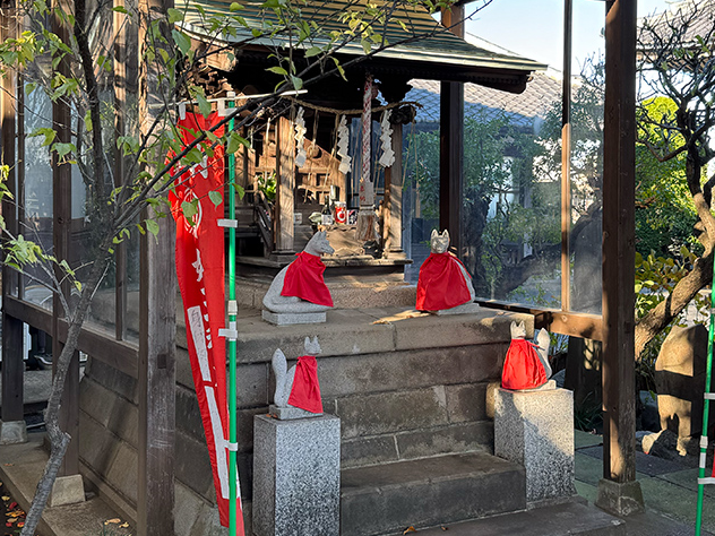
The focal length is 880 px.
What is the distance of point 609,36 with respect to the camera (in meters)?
7.13

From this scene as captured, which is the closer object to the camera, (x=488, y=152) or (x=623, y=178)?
(x=623, y=178)

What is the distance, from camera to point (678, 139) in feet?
42.5

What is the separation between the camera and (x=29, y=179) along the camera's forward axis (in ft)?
29.4

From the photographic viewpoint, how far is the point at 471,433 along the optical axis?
7.26 metres

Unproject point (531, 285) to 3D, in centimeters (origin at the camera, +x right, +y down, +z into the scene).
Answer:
(164, 16, 841)

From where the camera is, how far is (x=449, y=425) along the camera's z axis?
283 inches

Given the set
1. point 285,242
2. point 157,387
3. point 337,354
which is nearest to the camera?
point 157,387

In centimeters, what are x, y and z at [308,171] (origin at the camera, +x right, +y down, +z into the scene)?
(-48, -96, 862)

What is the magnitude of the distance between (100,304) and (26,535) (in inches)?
142

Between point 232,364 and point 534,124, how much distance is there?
4565mm

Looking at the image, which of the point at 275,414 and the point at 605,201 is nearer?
the point at 275,414

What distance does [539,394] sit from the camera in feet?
22.7

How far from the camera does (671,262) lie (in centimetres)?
1007

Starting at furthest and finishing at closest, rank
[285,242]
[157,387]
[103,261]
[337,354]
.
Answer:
[285,242] > [337,354] > [157,387] > [103,261]

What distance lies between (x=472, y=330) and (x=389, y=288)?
1206mm

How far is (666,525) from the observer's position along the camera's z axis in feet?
23.1

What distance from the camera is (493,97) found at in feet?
31.3

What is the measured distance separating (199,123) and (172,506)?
2.55 meters

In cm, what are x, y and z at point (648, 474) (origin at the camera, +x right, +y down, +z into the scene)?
(267, 188, 833)

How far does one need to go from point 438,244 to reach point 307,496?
8.96ft

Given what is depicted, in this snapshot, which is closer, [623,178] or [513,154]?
[623,178]

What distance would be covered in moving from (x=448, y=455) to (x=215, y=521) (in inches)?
77.8
